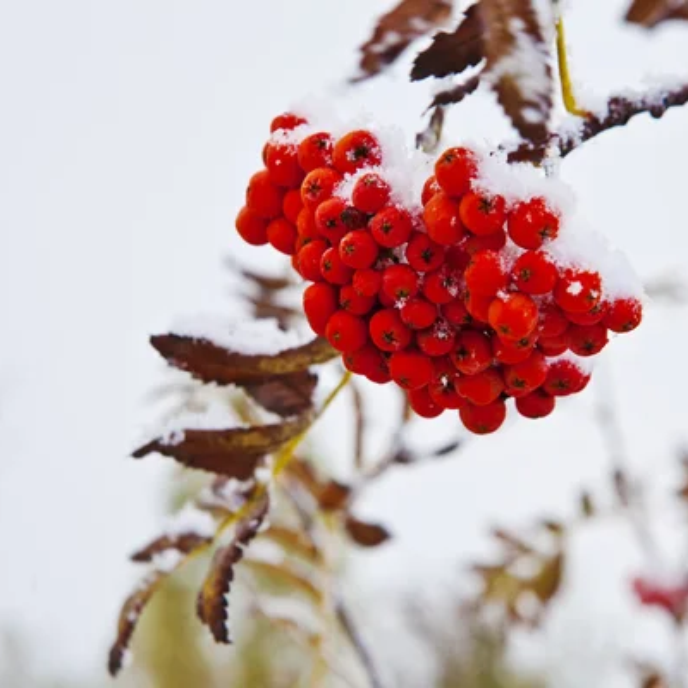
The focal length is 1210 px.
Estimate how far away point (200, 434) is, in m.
0.274
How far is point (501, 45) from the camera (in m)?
0.220
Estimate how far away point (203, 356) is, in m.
0.269
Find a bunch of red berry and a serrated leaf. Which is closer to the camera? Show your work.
Bunch of red berry: pixel (432, 272), depth ≈ 24.1 cm
Serrated leaf: pixel (236, 362), depth ≈ 27.4 cm
Depths: 24.1 < 27.4
Closer: bunch of red berry
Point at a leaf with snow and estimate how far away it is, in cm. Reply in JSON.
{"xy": [226, 446], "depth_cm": 27.9}
